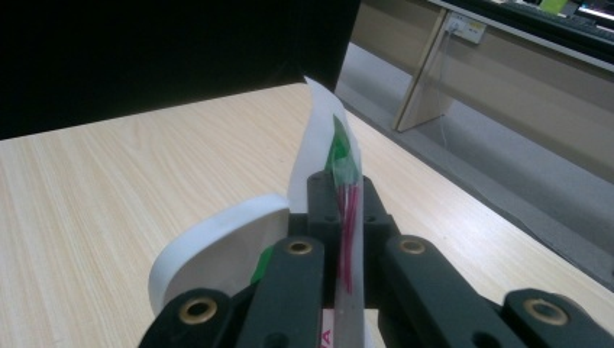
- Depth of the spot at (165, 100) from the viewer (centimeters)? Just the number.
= 97.7
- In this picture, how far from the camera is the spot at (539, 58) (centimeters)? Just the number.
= 125.3
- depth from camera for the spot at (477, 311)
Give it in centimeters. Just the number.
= 5.1
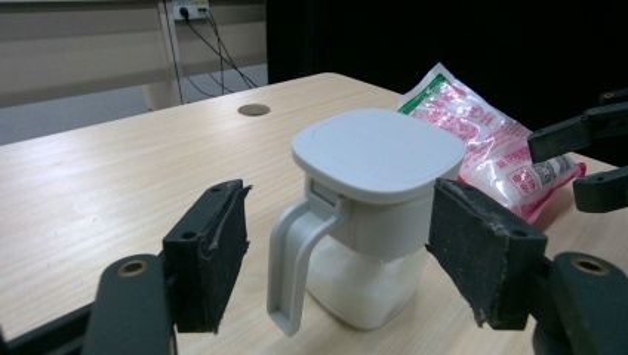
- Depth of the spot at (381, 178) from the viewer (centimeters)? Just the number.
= 14.0
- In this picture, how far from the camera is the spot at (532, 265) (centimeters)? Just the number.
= 6.7
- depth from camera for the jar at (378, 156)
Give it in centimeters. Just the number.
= 15.6
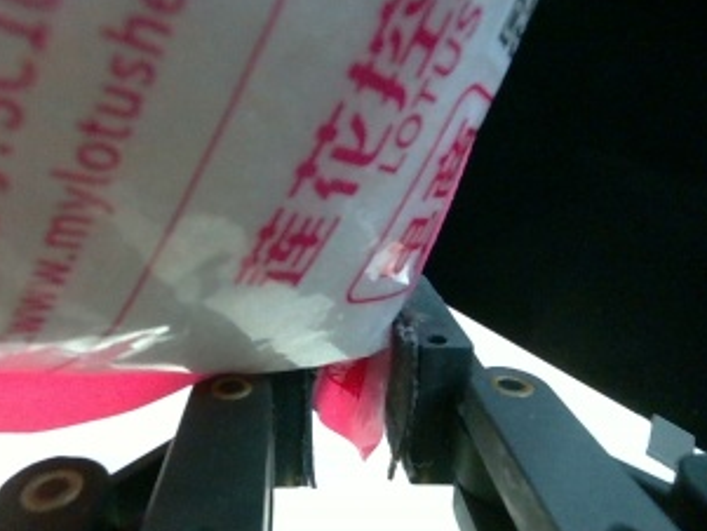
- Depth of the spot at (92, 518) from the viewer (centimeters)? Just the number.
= 5.0
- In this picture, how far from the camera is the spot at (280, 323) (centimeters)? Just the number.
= 6.9
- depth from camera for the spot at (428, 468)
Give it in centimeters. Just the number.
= 8.4
